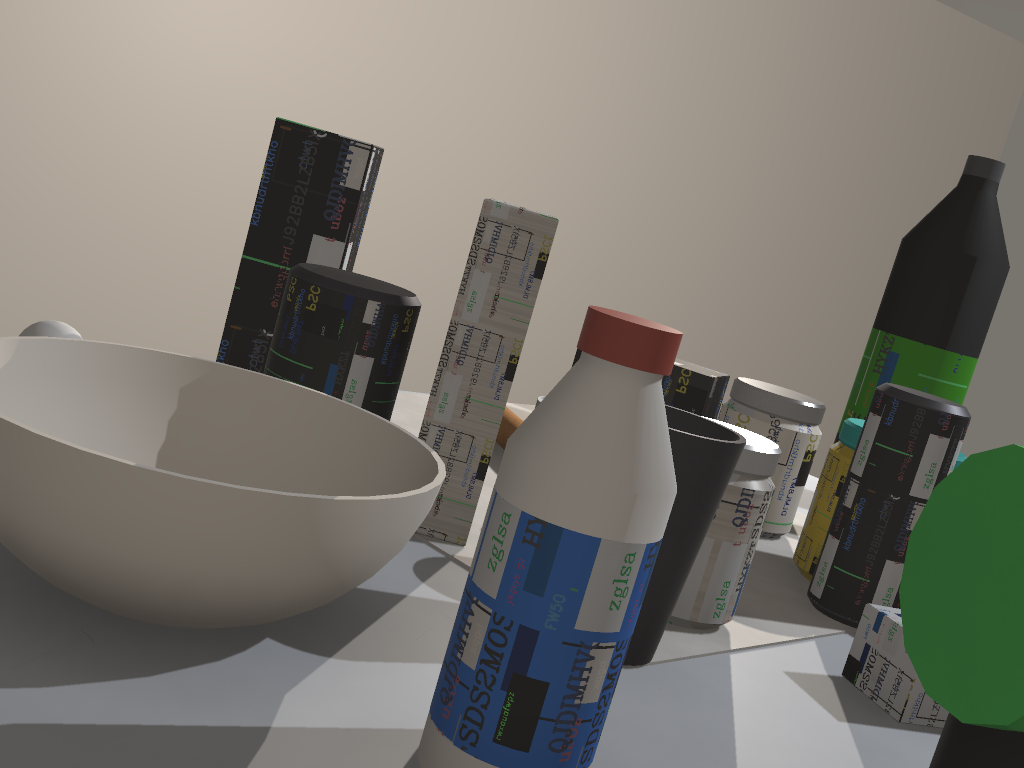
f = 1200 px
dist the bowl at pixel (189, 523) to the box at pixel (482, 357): 24.9 centimetres.
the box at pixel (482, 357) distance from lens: 59.6 centimetres.
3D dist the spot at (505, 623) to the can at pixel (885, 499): 36.3 centimetres.
